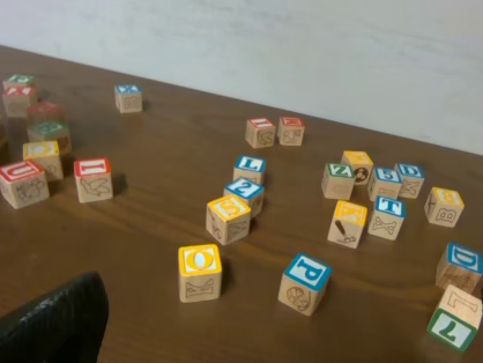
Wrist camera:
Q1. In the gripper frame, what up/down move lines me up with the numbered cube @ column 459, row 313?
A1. It's 14.4 cm down in the gripper's frame.

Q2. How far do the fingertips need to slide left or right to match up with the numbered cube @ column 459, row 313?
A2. My estimate is 12.4 cm right.

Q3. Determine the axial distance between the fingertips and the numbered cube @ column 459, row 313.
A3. Still 13.8 cm.

